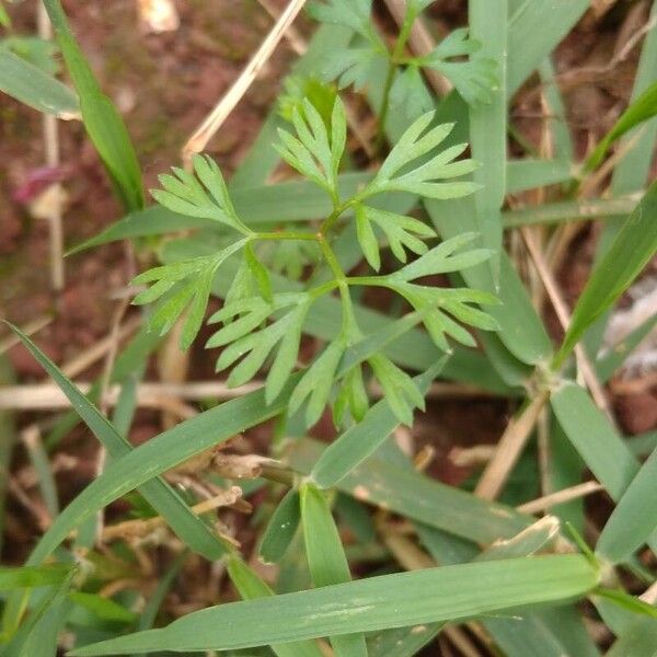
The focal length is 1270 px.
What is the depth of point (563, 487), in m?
0.182
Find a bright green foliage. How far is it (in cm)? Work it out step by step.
Position in the image: (369, 607)
Endpoints: (76, 650), (597, 572)
Span in pixels = sqrt((597 - 76)^2 + (650 - 572)^2) = 527 px
True span: about 6.5 cm
Distance from the camera = focal length * true span / span in pixels = 1270 * 6.5 / 527 = 15.7 cm
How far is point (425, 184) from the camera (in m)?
0.156
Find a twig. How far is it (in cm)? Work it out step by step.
Position in the image: (565, 322)
Endpoints: (523, 228), (613, 423)
Span in pixels = sqrt((613 - 523)^2 + (423 - 228)^2) = 215 px
True span: about 3.1 cm
Distance from the camera = focal length * true span / span in pixels = 1270 * 3.1 / 215 = 18.3 cm
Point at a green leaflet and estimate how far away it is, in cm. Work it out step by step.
Position in the image: (364, 437)
Endpoints: (315, 482), (446, 359)
Span in pixels = sqrt((446 - 315)^2 + (482 - 359)^2) = 180 px
True span: about 2.3 cm
Distance from the camera = focal length * true span / span in pixels = 1270 * 2.3 / 180 = 16.2 cm
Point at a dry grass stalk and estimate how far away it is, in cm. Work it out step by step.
Position in the image: (509, 449)
Endpoints: (482, 498), (543, 391)
Span in pixels = sqrt((543 - 482)^2 + (498 - 391)^2) = 123 px
True span: about 1.8 cm
Distance from the camera = focal length * true span / span in pixels = 1270 * 1.8 / 123 = 18.6 cm
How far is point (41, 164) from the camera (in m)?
0.196
